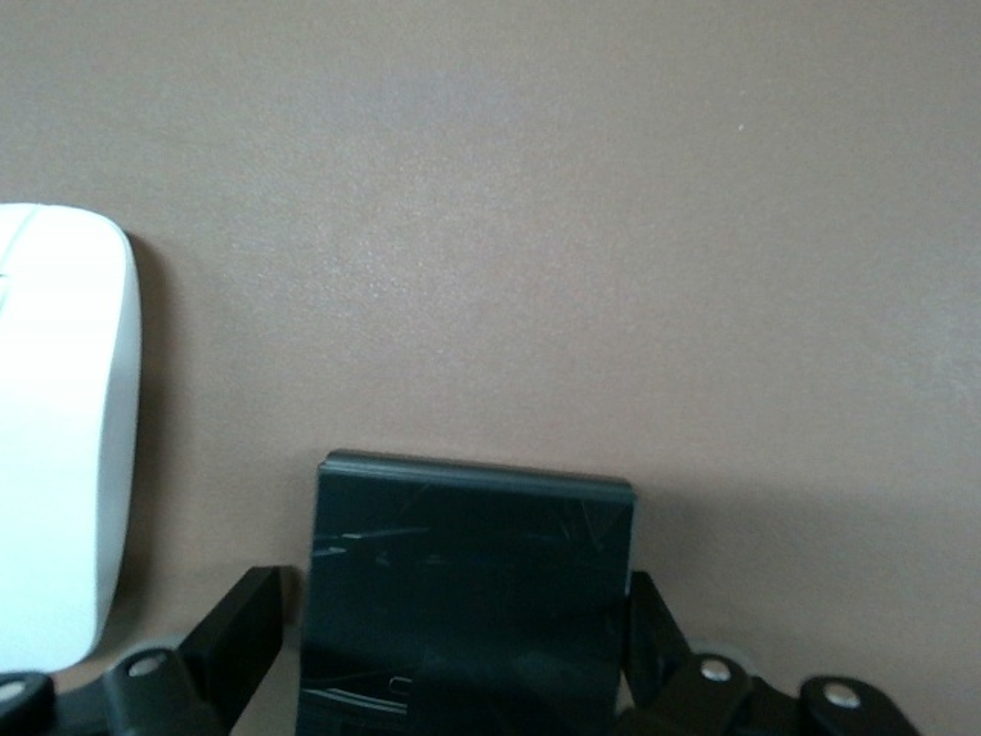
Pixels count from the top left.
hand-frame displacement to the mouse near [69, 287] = 82 millimeters left, 81 millimeters up, 25 millimeters back
